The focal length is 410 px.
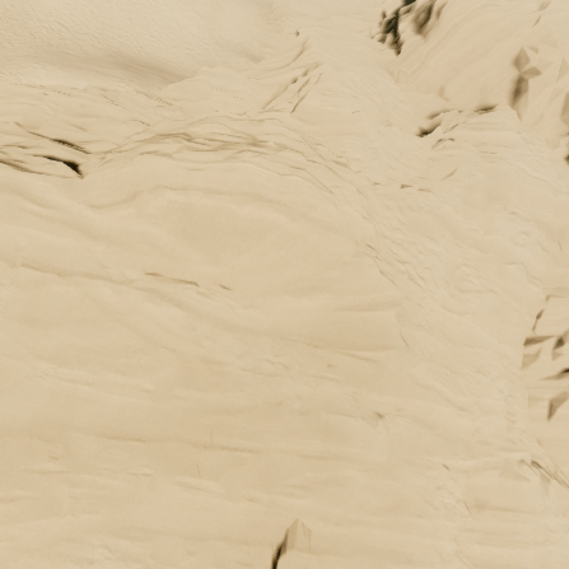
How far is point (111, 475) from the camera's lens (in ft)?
45.7

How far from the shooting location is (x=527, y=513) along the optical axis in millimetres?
14684

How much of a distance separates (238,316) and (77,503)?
27.1 ft

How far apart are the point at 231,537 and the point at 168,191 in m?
12.5

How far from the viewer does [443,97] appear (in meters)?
24.4

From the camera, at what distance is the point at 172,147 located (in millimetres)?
12412

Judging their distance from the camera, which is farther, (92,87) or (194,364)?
(92,87)

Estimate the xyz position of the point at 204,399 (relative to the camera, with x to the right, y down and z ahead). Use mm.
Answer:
(-2623, 3644, 13431)

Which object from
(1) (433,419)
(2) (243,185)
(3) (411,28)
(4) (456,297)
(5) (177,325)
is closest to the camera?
(2) (243,185)

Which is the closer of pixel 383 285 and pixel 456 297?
pixel 383 285

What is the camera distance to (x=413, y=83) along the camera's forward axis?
2516 centimetres

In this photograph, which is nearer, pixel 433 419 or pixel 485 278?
pixel 433 419

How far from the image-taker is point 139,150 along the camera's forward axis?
1253cm

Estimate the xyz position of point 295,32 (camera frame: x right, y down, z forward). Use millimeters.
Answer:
(962, -22192, 34127)

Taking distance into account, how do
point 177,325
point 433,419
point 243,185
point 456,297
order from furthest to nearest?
point 456,297, point 433,419, point 177,325, point 243,185

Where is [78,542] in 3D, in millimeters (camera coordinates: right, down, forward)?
(-7211, 8914, 14714)

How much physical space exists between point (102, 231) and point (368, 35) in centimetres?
3090

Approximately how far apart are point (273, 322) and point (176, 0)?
30.3 metres

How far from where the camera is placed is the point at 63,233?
12.2m

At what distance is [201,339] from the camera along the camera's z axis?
42.5ft

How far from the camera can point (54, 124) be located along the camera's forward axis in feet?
52.7

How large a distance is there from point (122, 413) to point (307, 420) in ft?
19.1

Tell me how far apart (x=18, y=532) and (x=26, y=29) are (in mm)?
27411
